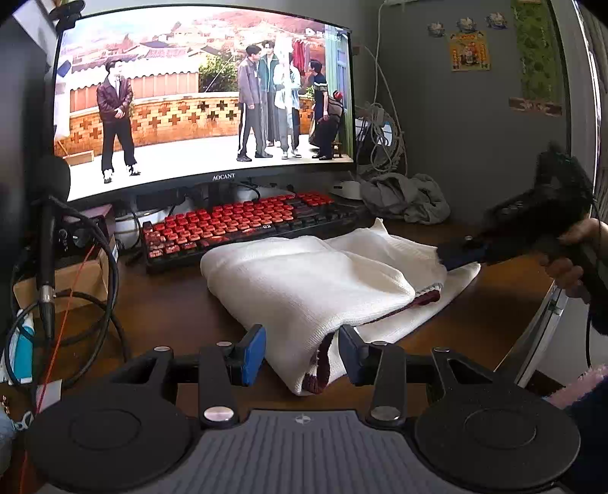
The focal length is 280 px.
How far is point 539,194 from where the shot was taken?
213 millimetres

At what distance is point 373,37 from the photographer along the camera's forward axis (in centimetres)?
53.1

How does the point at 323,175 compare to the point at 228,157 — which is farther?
the point at 323,175

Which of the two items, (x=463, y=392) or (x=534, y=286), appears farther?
(x=534, y=286)

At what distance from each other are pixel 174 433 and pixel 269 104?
1.755ft

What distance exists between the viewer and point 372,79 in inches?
22.43

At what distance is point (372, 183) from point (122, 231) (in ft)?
1.620

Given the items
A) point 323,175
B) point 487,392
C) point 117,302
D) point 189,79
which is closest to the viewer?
point 487,392

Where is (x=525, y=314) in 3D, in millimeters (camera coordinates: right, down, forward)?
(239, 54, 233)

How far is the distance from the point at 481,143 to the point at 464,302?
38.5cm

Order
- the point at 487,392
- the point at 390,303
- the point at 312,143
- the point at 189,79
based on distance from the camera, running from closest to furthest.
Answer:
the point at 487,392 → the point at 390,303 → the point at 189,79 → the point at 312,143

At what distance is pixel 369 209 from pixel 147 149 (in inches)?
17.08

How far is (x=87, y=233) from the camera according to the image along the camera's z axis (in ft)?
0.875

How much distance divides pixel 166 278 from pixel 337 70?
0.532 meters

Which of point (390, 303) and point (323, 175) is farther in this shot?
point (323, 175)

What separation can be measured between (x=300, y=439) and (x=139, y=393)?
0.045 metres

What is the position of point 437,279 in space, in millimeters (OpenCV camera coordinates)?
(132, 14, 257)

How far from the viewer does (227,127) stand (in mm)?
441

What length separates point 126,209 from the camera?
0.425m

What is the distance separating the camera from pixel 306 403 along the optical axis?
0.529ft

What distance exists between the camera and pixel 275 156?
0.506 metres

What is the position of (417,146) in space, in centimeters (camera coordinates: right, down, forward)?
(26.4, -27.5, 58.1)

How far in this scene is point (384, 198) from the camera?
0.532m
